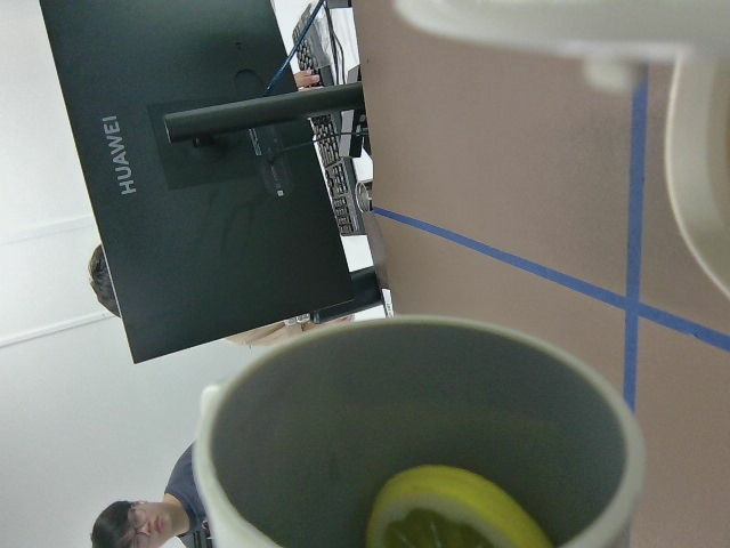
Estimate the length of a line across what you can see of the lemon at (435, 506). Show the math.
Physical span ≈ 4.1 cm
Edges: (373, 506), (521, 506)
Span in the image = 521 - 373 = 148 px
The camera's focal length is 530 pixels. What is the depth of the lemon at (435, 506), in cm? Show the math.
Depth = focal length · physical span / span in the image = 530 · 4.1 / 148 = 14.7 cm
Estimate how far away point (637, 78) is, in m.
0.304
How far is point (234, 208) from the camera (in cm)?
73.3
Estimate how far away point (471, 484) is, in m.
0.139
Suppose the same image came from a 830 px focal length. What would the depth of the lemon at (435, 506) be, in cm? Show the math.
Depth = focal length · physical span / span in the image = 830 · 4.1 / 148 = 23.0 cm
